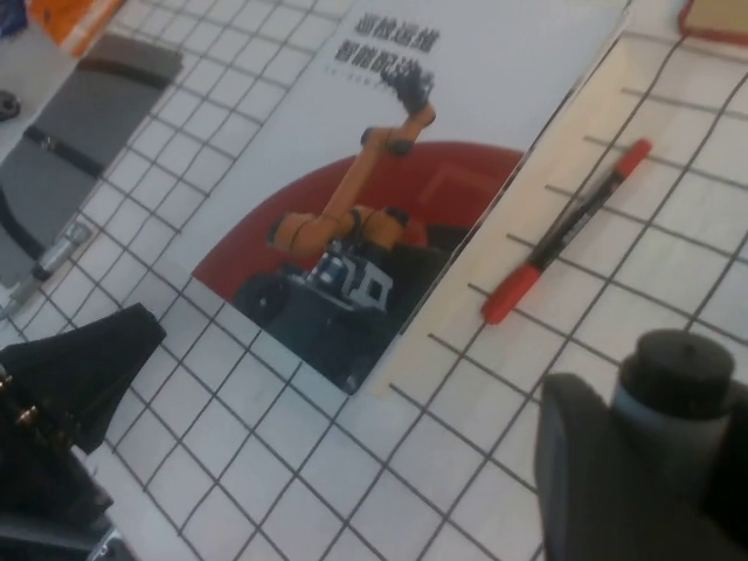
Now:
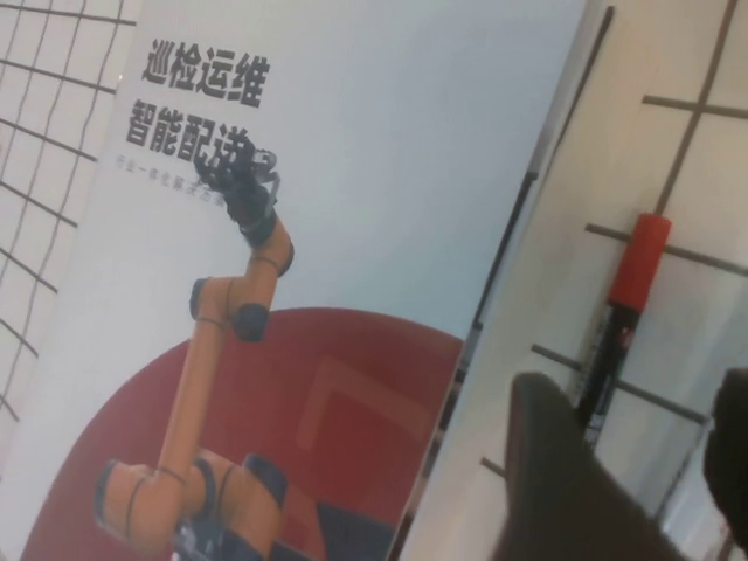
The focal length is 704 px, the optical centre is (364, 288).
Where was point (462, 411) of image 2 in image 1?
[513, 188]
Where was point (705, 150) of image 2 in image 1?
[644, 112]
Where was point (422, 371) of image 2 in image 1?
[499, 167]
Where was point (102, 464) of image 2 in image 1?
[277, 216]
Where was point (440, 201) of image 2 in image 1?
[524, 99]
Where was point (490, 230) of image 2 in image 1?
[547, 112]
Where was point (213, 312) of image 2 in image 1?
[376, 143]
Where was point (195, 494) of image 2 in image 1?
[346, 225]
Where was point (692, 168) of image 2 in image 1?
[637, 119]
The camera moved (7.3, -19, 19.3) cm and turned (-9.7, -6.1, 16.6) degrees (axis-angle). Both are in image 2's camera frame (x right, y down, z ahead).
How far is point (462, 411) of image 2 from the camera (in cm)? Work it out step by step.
In image 1: (513, 188)
Lens distortion: small
Corrected for the turn = (513, 188) rotated by (9.7, 6.1, -16.6) degrees = (545, 6)
Shift in y = 6 - 411 = -405 px
Pixels from centre = 6 - 288 = -282 px
Depth = (focal length * move down - pixels from centre * move ahead) / shift = (704 * (-19) - (-282) * 19.3) / (-405) = (-13376 - (-5442.6)) / (-405) = -7933.4 / (-405) = 19.6 cm
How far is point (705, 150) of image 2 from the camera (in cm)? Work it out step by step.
In image 1: (644, 112)
Lens distortion: small
Corrected for the turn = (644, 112) rotated by (9.7, 6.1, -16.6) degrees = (669, -128)
Shift in y = -128 - 150 = -278 px
Pixels from centre = -128 - 288 = -416 px
Depth = (focal length * move down - pixels from centre * move ahead) / shift = (704 * (-19) - (-416) * 19.3) / (-278) = (-13376 - (-8028.8)) / (-278) = -5347.2 / (-278) = 19.2 cm
